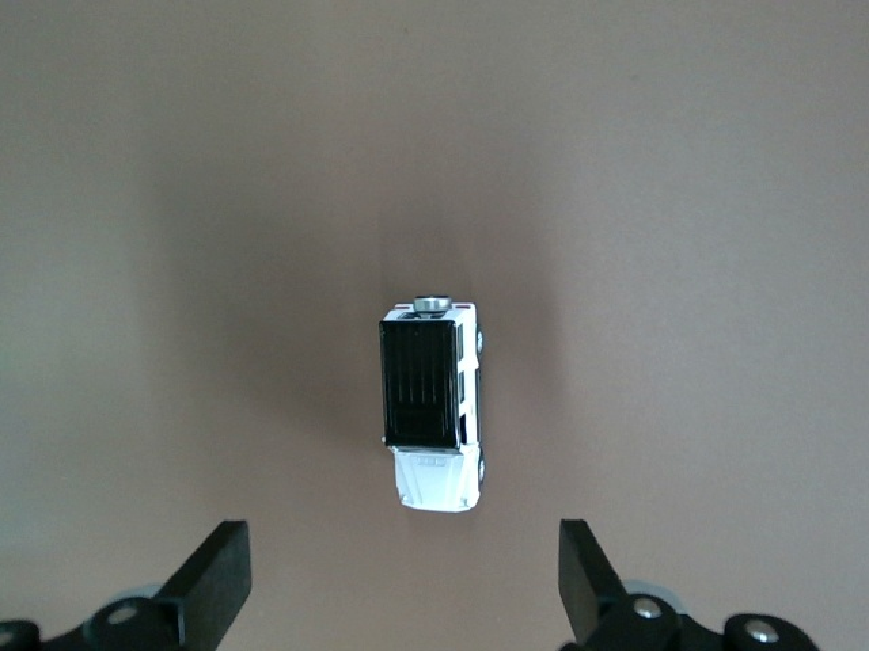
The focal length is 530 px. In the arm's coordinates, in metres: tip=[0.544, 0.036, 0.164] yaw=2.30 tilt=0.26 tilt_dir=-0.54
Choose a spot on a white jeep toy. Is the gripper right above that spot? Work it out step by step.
White jeep toy: pixel (429, 335)
Going straight down, the gripper lands at: (488, 388)
Gap right in the picture ≈ -0.022 m
Gap up in the picture ≈ 0.041 m
Picture right, in the arm's axes = (cos(yaw), sin(yaw)) = (cos(2.30), sin(2.30)) = (-0.666, 0.746)
Picture up, in the arm's axes = (-sin(yaw), cos(yaw)) = (-0.746, -0.666)
Move = gap right × picture right + gap up × picture up = -0.022 × (-0.666, 0.746) + 0.041 × (-0.746, -0.666) = (-0.016, -0.044) m
Target = tip + move = (0.544, 0.036) + (-0.016, -0.044) = (0.528, -0.008) m
Length of the move = √((-0.016)² + (-0.044)²) = 0.047 m
Lined up (within 0.02 m)? 0.047 ≥ 0.02, so no
